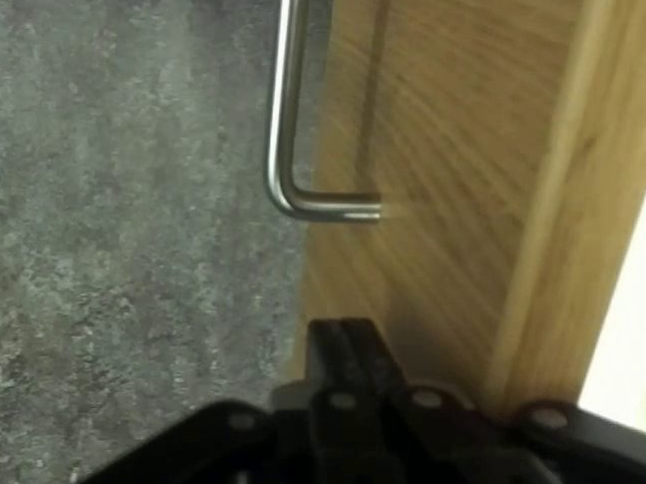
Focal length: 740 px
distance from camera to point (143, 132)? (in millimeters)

about 959 millimetres

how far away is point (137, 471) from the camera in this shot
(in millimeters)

about 103 millimetres

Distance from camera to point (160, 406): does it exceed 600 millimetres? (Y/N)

Y

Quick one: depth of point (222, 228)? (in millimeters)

about 1037 millimetres

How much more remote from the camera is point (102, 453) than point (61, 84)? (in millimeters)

about 244 millimetres

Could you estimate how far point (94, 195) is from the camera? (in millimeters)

about 978 millimetres

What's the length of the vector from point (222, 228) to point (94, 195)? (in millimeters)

about 184 millimetres

